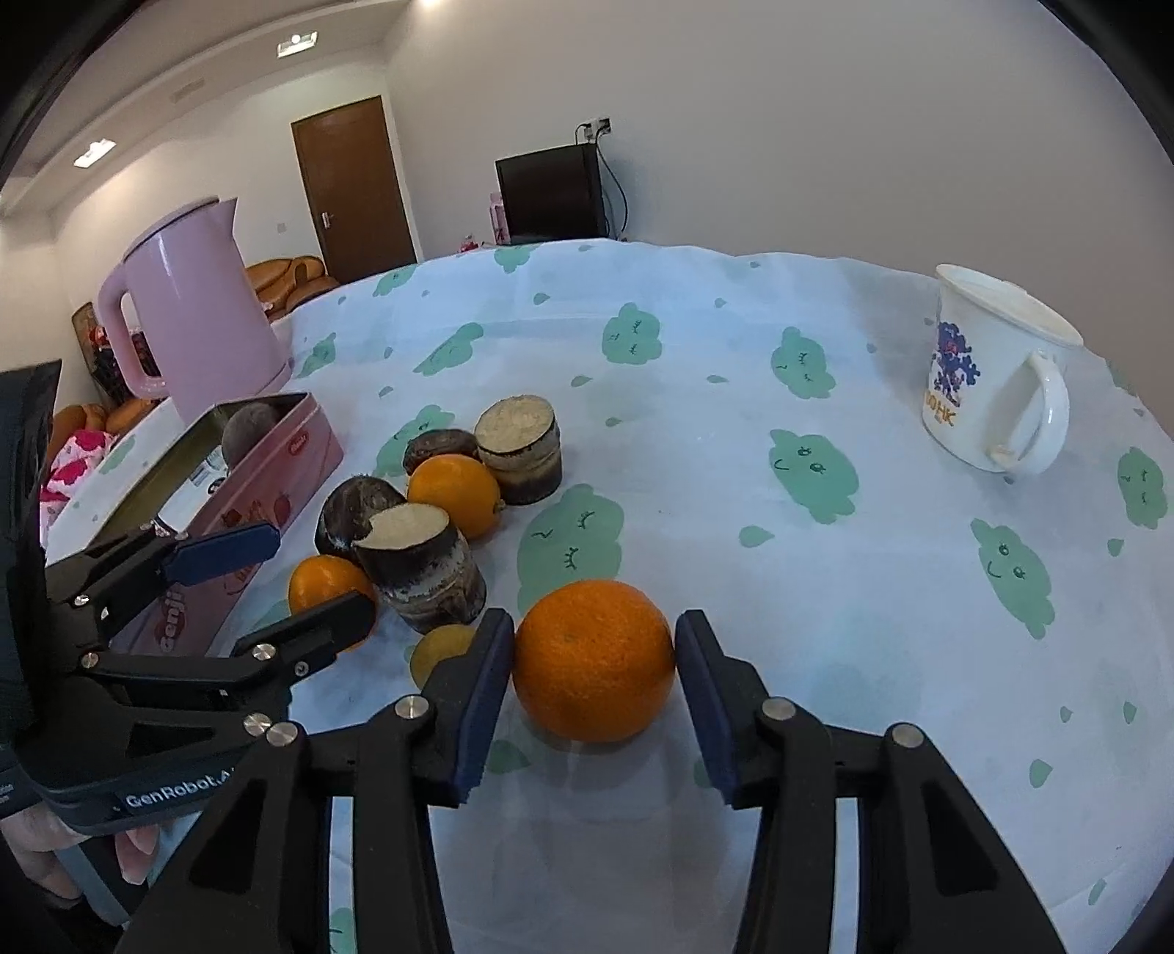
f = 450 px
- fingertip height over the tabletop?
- roughly 0.8 inches
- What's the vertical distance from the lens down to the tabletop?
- roughly 5.4 inches
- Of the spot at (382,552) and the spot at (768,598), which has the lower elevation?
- the spot at (768,598)
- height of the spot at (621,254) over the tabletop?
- roughly 2.2 inches
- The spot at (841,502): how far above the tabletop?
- roughly 0.0 inches
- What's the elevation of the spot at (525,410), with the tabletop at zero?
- roughly 1.3 inches
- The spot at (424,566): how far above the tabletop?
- roughly 1.2 inches
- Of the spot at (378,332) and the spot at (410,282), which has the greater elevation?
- the spot at (410,282)
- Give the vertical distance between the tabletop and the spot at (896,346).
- roughly 0.8 inches
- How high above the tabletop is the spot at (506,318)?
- roughly 0.6 inches
